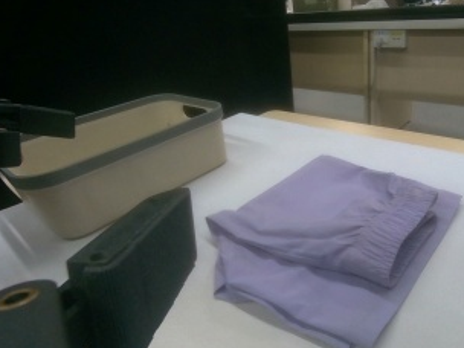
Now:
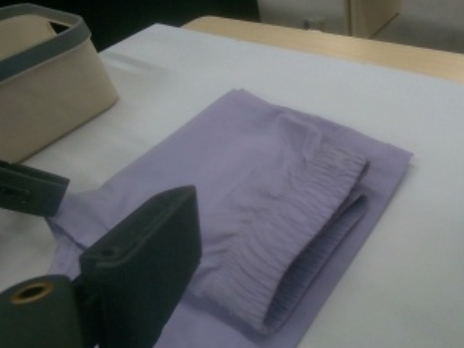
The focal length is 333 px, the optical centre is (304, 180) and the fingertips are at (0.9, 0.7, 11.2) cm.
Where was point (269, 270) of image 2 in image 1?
[391, 243]
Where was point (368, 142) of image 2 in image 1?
[429, 189]
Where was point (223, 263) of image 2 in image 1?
[356, 242]
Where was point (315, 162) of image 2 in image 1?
[399, 194]
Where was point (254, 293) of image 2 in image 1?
[382, 257]
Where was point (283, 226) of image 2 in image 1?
[391, 223]
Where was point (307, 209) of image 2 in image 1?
[403, 217]
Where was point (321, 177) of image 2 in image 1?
[407, 202]
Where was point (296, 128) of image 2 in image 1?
[380, 177]
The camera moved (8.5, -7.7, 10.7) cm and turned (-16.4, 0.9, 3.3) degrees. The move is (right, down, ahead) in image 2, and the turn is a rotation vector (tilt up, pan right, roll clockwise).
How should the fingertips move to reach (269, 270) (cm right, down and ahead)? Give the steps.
In image 1: (391, 243)
Lens distortion: small
Corrected for the turn = (391, 243) rotated by (16.4, -0.9, -3.3) degrees = (385, 142)
Parallax in y = 142 - 270 = -128 px
Pixels from centre = 142 - 180 = -38 px
Depth = (focal length × move down - pixels from centre × move ahead) / parallax = (333 × (-7.7) - (-38) × 10.7) / (-128) = (-2564.1 - (-406.6)) / (-128) = -2157.5 / (-128) = 16.9 cm
Right of the camera = (x - centre x) × depth / focal length = (269 - 304) × 16.9 / 333 = -1.8 cm
Down from the camera = (y - centre y) × depth / focal length = (270 - 180) × 16.9 / 333 = 4.6 cm
From the fingertips = (right, down, depth) - fingertips = (-1.8, 4.6, 16.9) - (0.9, 0.7, 11.2) = (-2.7, 3.9, 5.7) cm
If I closed now, would that point be between the fingertips? no
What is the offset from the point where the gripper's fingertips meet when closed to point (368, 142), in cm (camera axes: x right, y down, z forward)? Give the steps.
In image 1: (429, 189)
Lens distortion: small
Corrected for the turn = (429, 189) rotated by (16.4, -0.9, -3.3) degrees = (425, 85)
Parallax in x = 425 - 368 = 57 px
Pixels from centre = 425 - 304 = 121 px
Depth = (focal length × move right - pixels from centre × move ahead) / parallax = (333 × 8.5 - 121 × 10.7) / 57 = (2830.5 - 1294.7) / 57 = 1535.8 / 57 = 26.9 cm
Right of the camera = (x - centre x) × depth / focal length = (368 - 304) × 26.9 / 333 = 5.2 cm
Down from the camera = (y - centre y) × depth / focal length = (142 - 180) × 26.9 / 333 = -3.1 cm
From the fingertips = (right, down, depth) - fingertips = (5.2, -3.1, 26.9) - (0.9, 0.7, 11.2) = (4.3, -3.8, 15.7) cm
If I closed now, would that point be between the fingertips? no
